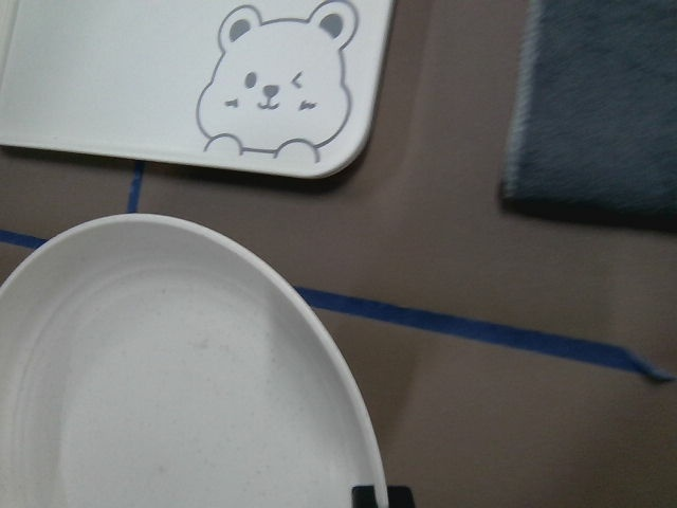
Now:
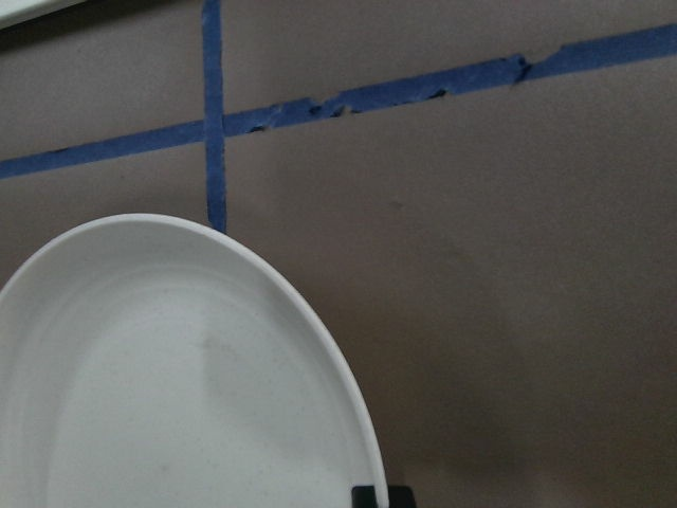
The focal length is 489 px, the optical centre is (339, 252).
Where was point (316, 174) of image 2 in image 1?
hidden
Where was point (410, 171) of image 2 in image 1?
hidden
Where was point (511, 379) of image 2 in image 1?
hidden
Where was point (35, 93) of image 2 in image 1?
[40, 194]
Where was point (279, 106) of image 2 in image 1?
hidden
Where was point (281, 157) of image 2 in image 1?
hidden
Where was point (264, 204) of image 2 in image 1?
hidden
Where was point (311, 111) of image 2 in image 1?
hidden
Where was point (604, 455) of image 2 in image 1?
out of view
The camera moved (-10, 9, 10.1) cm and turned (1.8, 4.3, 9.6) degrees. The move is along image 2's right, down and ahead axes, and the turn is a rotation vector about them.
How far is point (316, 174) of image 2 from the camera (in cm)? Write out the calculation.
Same point in image 1: hidden, so can't triangulate
Depth by eye: about 19.0 cm
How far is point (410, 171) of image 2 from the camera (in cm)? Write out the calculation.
Same point in image 1: hidden, so can't triangulate
Depth by eye: about 17.6 cm
